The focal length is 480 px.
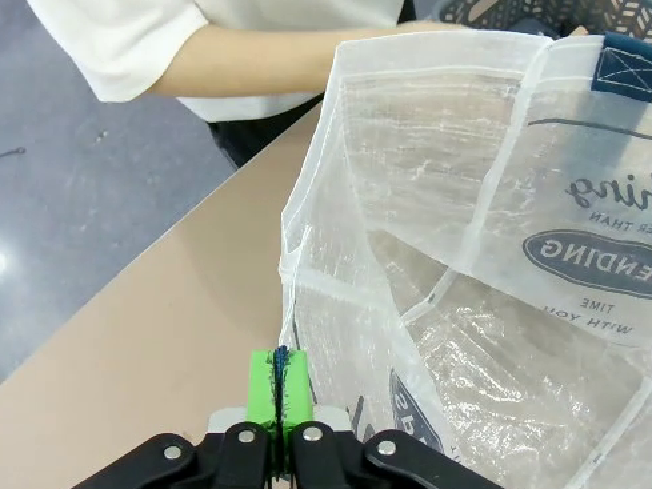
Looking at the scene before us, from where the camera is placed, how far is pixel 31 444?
0.396 meters

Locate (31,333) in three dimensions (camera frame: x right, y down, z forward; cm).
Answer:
(-95.6, 29.7, 135.7)

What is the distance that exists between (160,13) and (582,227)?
14.33 inches

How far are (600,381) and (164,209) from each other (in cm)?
134.8

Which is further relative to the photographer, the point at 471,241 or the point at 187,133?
the point at 187,133

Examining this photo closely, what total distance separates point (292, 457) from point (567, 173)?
0.828 feet

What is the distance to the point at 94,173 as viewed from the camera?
60.39 inches

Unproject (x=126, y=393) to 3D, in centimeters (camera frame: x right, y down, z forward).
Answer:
(-18.3, 14.0, 40.7)

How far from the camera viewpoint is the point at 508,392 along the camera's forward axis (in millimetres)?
375

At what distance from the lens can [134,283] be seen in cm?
44.2

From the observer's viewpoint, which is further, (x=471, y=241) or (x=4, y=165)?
(x=4, y=165)

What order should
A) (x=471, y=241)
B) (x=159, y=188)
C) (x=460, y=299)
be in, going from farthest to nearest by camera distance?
(x=159, y=188)
(x=460, y=299)
(x=471, y=241)

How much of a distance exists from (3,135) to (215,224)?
68.98 inches

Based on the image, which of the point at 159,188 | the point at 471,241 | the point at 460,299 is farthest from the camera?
the point at 159,188

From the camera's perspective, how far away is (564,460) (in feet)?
1.133

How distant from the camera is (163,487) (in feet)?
0.292

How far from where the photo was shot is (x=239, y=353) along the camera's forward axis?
0.414m

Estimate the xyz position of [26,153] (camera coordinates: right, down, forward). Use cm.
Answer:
(-115.2, -35.4, 159.5)

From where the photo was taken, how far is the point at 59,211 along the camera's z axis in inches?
58.90

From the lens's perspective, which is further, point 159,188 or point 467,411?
point 159,188

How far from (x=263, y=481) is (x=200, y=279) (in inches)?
14.32

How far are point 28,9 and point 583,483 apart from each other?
2712 mm

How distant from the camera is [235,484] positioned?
0.088 m
